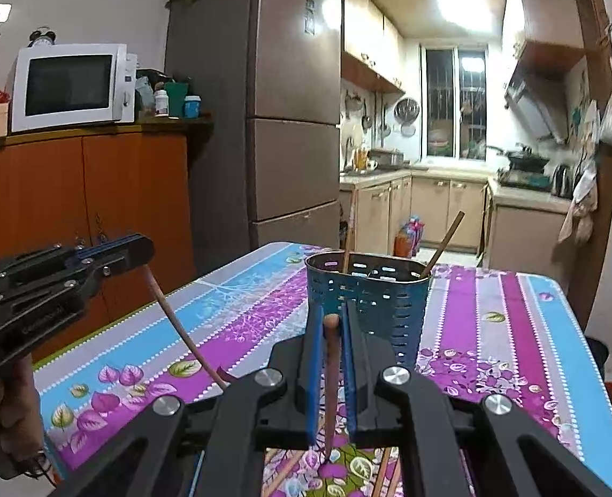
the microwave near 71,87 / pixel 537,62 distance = 235 cm
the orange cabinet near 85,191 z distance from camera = 78 cm
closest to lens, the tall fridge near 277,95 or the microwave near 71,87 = the microwave
